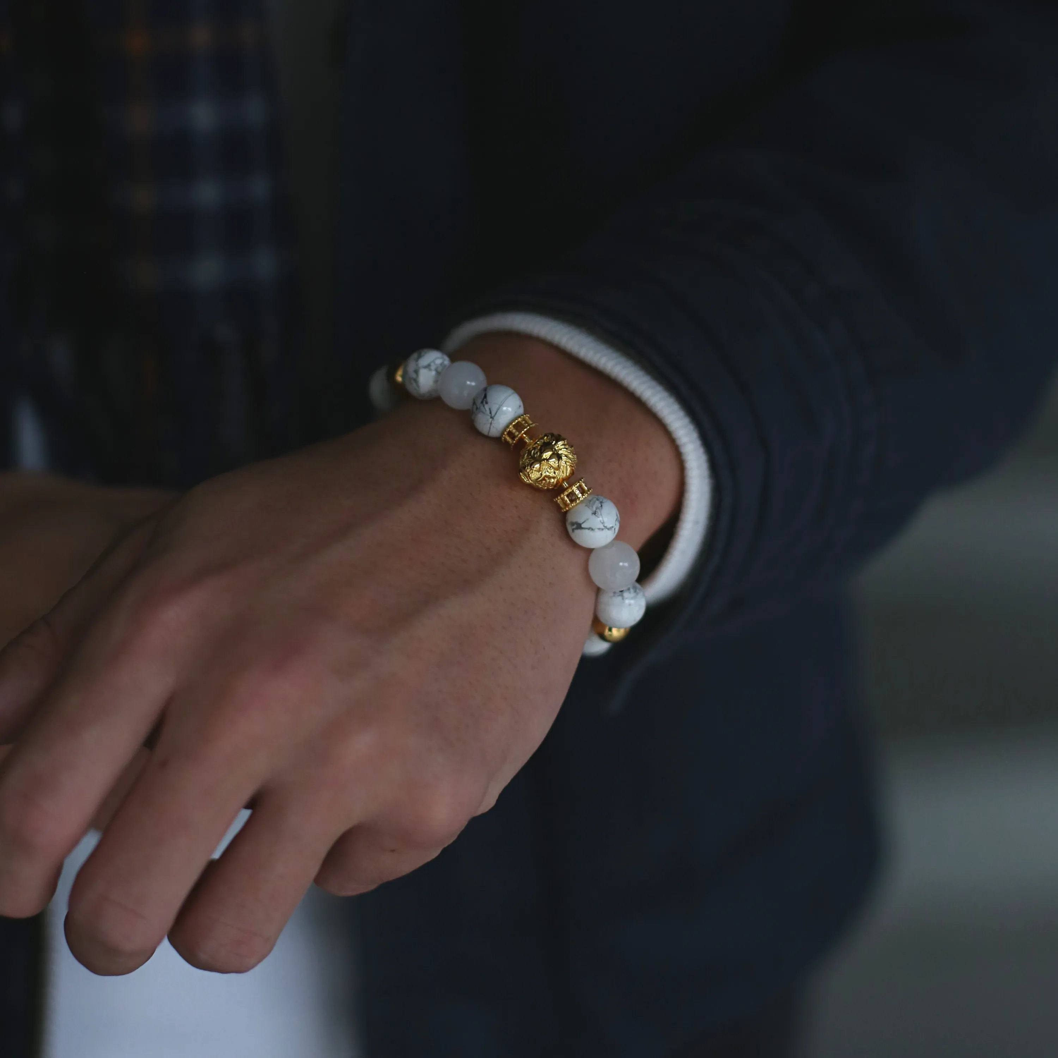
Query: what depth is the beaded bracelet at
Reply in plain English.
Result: Looks like 24.3 centimeters.
